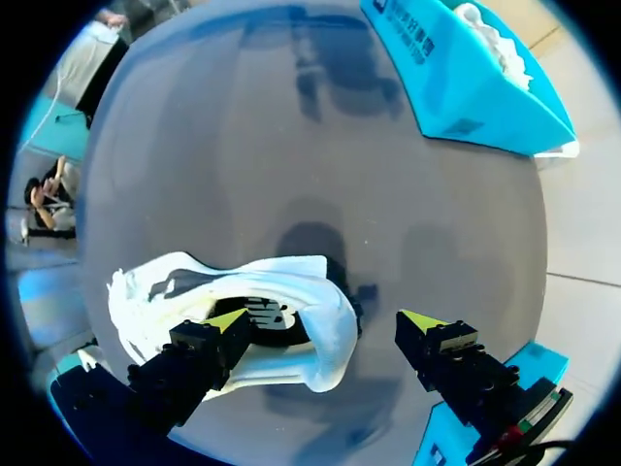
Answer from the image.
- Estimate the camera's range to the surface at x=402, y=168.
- 20.7 cm or so.
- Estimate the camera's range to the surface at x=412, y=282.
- 20.9 cm or so.
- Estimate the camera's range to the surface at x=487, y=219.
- 21.7 cm or so.
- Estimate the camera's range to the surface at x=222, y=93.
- 19.1 cm or so.
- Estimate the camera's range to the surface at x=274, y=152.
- 19.7 cm or so.
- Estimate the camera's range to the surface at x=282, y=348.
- 15.0 cm or so.
